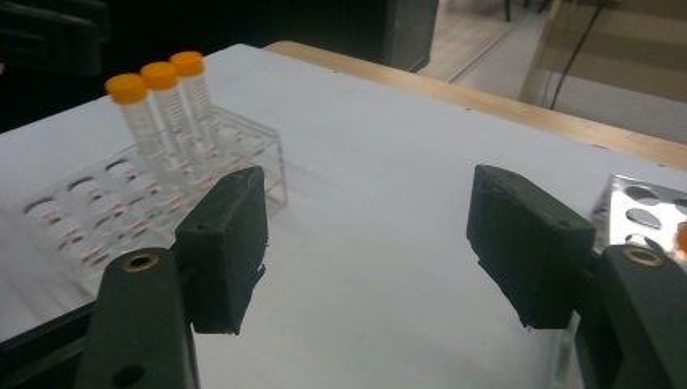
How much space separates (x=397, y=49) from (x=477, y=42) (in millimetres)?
1264

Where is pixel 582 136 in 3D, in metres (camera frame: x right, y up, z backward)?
(0.291, 0.070, -0.425)

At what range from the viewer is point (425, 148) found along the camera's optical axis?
0.373 metres

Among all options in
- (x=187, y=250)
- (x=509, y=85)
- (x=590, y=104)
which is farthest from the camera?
(x=509, y=85)

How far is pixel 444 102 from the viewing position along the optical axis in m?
0.447

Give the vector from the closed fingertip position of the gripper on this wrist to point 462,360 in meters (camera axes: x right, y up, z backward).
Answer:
(0.063, -0.093, -0.098)

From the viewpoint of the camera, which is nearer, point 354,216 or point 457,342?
point 457,342

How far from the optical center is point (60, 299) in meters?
0.238

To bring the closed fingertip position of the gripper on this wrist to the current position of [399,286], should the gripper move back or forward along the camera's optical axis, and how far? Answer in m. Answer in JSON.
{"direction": "forward", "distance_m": 0.136}

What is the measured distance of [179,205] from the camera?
21.0 centimetres

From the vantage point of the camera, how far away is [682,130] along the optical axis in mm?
1669

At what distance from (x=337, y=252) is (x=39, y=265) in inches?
8.68

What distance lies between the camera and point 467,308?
0.771 ft

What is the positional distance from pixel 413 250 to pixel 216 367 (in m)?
0.156

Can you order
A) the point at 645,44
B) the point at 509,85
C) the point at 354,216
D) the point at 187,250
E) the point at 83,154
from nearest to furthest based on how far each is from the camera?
1. the point at 187,250
2. the point at 354,216
3. the point at 83,154
4. the point at 645,44
5. the point at 509,85

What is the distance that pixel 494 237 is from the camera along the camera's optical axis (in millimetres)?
92

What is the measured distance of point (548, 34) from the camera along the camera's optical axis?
4.329 feet

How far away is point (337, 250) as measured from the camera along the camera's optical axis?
0.889 feet

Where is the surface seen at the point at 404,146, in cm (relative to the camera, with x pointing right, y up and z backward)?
(6.5, 5.0, -37.4)

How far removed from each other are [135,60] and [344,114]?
2.320ft

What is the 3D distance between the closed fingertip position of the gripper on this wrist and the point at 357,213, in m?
0.189

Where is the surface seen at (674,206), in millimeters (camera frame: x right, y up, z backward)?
(194, -7, -205)

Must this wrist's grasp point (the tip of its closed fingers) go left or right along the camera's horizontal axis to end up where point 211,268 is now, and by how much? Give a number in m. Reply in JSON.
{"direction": "left", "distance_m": 0.035}

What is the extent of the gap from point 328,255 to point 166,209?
0.384 feet

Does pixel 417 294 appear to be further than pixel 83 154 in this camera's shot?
No

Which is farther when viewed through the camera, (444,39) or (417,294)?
(444,39)

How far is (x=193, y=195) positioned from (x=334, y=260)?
0.109m
